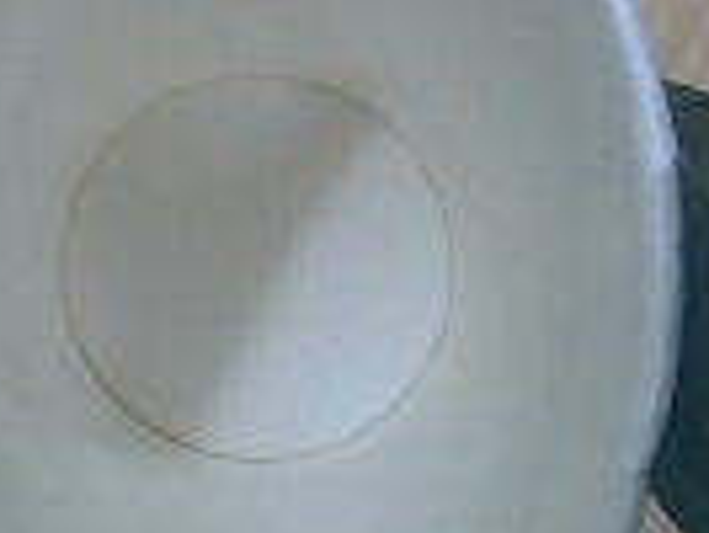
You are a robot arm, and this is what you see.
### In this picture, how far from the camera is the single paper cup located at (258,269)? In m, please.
It's 0.124m away.

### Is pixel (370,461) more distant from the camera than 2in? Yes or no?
yes

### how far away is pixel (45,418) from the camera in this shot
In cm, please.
Approximately 10.9cm.

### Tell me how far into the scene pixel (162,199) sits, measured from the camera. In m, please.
Depth: 0.124m.

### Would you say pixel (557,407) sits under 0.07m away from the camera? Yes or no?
no

